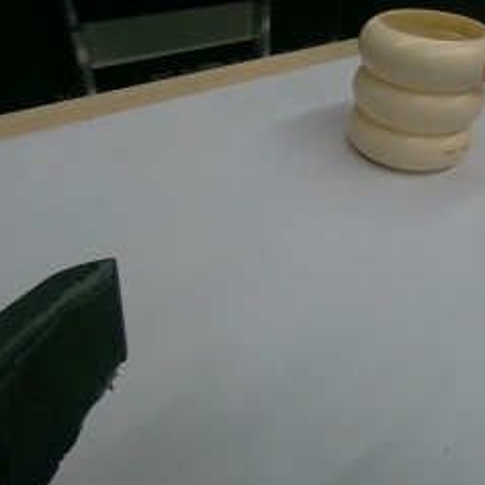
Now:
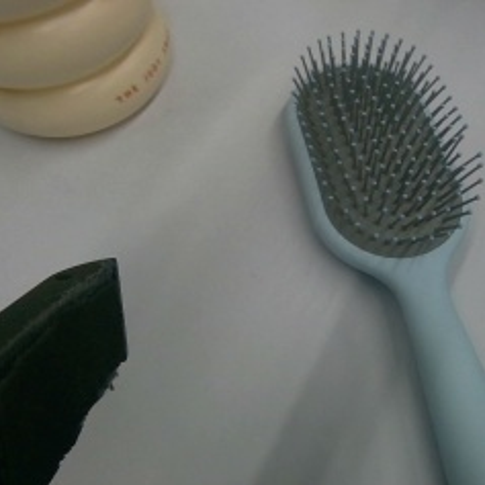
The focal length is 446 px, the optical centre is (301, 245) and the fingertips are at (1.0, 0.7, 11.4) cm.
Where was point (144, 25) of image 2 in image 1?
[467, 125]
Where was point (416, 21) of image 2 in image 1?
out of view
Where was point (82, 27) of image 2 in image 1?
[442, 108]
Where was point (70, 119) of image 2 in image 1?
[405, 155]
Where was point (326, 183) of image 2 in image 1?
out of view
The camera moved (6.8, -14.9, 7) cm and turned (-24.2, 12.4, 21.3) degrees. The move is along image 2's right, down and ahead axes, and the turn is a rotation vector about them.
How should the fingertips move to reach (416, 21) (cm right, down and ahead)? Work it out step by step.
Match in image 1: out of view, so can't triangulate
Estimated depth ≈ 26.8 cm
Right of the camera ≈ 7.0 cm
Down from the camera ≈ -13.6 cm
From the fingertips = (right, down, depth) − fingertips = (7.0, -13.6, 26.8) − (1.0, 0.7, 11.4) = (6.0, -14.3, 15.4) cm
Between the fingers? no
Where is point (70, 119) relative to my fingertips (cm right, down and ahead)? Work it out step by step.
Match in image 1: (405, 155)
Lens distortion: small
Without the rotation = (405, 155) rotated by (24.2, -12.4, -21.3) degrees = (232, -88)
Disparity in y = -88 − 119 = -207 px
Pixels from centre = -88 − 245 = -333 px
Depth = (focal length × move down − pixels from centre × move ahead) / disparity = (446 × (-14.9) − (-333) × 7) / (-207) = (-6645.4 − (-2331)) / (-207) = -4314.4 / (-207) = 20.8 cm
Right of the camera = (x − centre x) × depth / focal length = (70 − 301) × 20.8 / 446 = -10.8 cm
Down from the camera = (y − centre y) × depth / focal length = (119 − 245) × 20.8 / 446 = -5.9 cm
From the fingertips = (right, down, depth) − fingertips = (-10.8, -5.9, 20.8) − (1.0, 0.7, 11.4) = (-11.8, -6.6, 9.4) cm
Between the fingers? no
